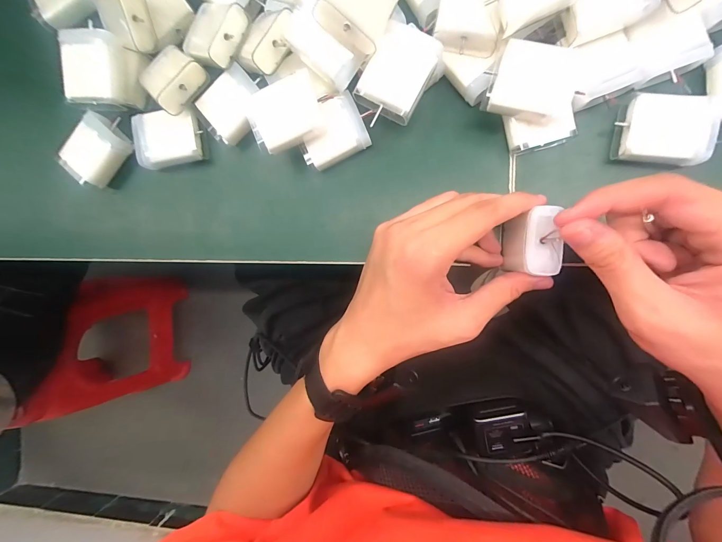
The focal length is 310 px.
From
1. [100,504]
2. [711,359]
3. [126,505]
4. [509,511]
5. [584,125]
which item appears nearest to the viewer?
[711,359]

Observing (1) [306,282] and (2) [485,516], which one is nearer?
(2) [485,516]

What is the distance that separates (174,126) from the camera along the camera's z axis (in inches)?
10.64

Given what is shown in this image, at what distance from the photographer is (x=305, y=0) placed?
7.99 inches

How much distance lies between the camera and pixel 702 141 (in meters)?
0.202

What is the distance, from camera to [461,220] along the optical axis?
0.596 ft

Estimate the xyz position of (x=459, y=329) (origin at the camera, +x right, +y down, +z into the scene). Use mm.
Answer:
(64, 38, 203)

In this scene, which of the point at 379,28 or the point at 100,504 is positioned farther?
the point at 100,504

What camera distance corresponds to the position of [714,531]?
0.789ft

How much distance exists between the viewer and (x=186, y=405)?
150.3 cm

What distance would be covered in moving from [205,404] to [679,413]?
5.608ft

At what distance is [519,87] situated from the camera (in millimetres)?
207

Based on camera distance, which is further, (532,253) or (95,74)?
(95,74)

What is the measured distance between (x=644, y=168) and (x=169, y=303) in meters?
1.148

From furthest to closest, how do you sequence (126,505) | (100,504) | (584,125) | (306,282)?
1. (100,504)
2. (126,505)
3. (306,282)
4. (584,125)

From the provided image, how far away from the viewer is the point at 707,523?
0.245 m

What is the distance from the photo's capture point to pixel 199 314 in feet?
3.869

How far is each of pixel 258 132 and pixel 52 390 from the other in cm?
89.1

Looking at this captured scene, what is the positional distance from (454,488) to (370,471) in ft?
0.293

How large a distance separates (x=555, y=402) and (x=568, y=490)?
0.091 metres

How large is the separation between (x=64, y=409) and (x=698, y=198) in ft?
3.933

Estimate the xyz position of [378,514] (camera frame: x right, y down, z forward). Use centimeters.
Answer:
(1.5, 20.6, 26.6)

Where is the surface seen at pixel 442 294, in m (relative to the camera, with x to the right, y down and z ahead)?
(0.051, 0.015, 0.196)
